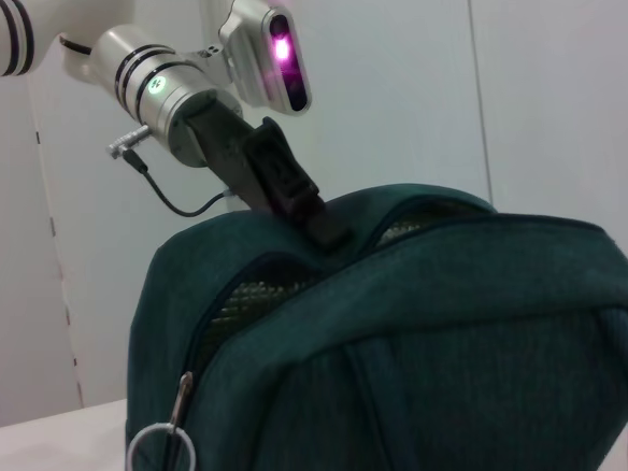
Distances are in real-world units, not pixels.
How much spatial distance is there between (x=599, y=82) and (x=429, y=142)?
0.217m

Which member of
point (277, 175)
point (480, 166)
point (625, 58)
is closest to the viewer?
point (277, 175)

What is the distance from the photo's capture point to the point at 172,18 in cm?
122.7

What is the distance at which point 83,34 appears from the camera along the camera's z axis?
1.696ft

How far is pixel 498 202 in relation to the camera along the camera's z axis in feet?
2.181

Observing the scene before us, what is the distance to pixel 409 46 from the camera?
2.424 ft

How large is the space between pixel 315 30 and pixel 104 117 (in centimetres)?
52.4

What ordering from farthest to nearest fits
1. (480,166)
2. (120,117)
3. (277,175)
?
(120,117)
(480,166)
(277,175)

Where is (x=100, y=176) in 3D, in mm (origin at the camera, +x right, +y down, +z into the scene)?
(-411, -113, 1258)

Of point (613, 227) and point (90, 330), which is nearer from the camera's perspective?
point (613, 227)

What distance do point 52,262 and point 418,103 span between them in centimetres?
86.8

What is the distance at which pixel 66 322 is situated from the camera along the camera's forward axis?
1.309 meters

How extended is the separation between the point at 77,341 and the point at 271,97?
0.960 m

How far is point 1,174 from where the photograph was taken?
49.36 inches

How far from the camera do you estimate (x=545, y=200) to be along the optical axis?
614mm

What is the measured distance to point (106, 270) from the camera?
128.9 centimetres

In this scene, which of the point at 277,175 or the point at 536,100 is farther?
the point at 536,100

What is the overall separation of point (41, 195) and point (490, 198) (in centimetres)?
93.0

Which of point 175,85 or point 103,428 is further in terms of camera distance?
point 103,428

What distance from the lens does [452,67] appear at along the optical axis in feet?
2.246

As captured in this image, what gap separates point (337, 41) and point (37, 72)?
0.654m

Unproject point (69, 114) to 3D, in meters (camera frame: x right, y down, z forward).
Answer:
(-0.463, -0.229, 1.237)

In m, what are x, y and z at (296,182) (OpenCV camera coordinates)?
(-0.011, -0.032, 0.386)
